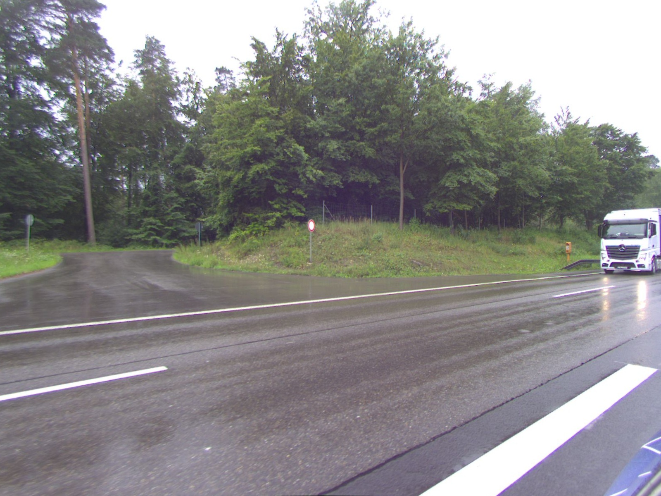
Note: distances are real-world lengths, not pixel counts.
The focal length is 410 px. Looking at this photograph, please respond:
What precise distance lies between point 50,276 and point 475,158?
25.8 m

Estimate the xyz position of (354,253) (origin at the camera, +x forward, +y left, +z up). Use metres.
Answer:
(21.75, -1.28, -0.28)

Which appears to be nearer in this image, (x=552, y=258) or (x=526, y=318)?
(x=526, y=318)

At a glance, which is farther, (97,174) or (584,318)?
(97,174)

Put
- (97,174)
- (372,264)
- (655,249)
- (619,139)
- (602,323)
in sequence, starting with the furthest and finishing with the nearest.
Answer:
(97,174) → (619,139) → (655,249) → (372,264) → (602,323)

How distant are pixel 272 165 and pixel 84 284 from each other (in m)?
12.6

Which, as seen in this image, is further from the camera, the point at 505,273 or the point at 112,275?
the point at 505,273

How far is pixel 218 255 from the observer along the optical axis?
25.2 meters

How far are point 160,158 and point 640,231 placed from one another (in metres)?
47.7

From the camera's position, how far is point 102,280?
593 inches

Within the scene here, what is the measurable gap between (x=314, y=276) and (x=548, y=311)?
11.4m

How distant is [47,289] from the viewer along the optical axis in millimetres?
12325

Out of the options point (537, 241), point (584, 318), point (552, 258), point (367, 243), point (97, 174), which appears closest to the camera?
point (584, 318)

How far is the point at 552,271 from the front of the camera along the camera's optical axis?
26.1 metres

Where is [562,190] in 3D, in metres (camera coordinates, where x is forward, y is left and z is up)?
(44.23, -24.87, 5.93)

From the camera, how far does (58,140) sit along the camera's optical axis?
44397mm

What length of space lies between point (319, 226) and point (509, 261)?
1303 centimetres

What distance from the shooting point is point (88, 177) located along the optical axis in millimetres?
51766

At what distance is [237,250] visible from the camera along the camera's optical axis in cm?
2437

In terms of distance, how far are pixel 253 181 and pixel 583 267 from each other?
2468 centimetres

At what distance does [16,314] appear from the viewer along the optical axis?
28.1 feet

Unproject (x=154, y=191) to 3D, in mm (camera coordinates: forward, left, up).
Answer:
(49218, 21217, 6513)

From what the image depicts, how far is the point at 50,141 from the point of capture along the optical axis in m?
45.6
